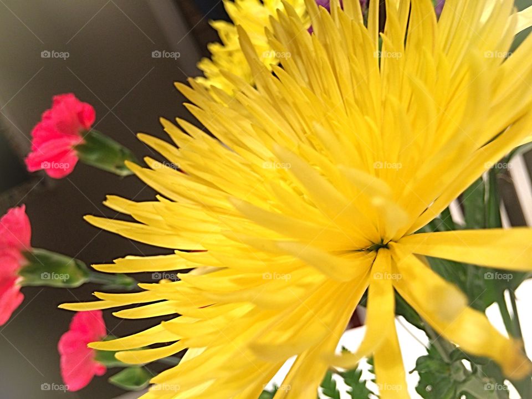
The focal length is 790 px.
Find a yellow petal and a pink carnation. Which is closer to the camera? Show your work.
Yellow petal: at (374, 312), depth ≈ 24.1 cm
Pink carnation: at (59, 136), depth ≈ 39.8 cm
Compare the depths: 24.1 < 39.8
Closer to the camera: yellow petal
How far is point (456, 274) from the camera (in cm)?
29.8
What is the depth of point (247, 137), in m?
0.311
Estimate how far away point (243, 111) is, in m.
0.316
